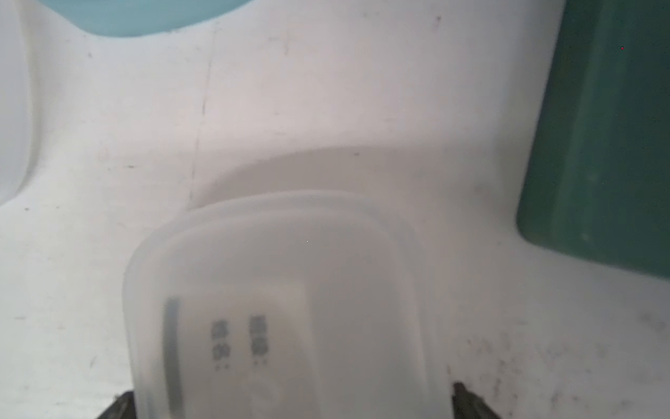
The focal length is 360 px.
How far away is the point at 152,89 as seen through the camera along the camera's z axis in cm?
9.4

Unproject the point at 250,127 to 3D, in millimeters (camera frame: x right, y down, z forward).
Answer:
(-24, -21, 95)

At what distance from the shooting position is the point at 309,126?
96 mm

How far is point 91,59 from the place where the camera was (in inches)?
3.65

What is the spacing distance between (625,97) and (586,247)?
0.093ft

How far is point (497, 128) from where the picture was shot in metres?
0.10

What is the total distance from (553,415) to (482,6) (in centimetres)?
10.0

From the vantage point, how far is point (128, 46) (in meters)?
0.09

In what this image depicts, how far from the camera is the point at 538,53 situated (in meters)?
0.10

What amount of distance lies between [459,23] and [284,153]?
55 mm

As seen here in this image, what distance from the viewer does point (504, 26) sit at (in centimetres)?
9.8

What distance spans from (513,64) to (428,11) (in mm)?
25

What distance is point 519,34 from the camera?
99mm

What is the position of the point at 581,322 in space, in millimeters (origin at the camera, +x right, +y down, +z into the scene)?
(62, 27, 101)

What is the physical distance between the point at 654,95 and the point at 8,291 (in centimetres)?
16.3

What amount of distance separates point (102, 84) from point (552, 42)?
0.395 feet

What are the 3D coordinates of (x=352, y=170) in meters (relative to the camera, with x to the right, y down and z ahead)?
(0.004, -0.010, 0.097)

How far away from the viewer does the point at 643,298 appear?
4.00 inches
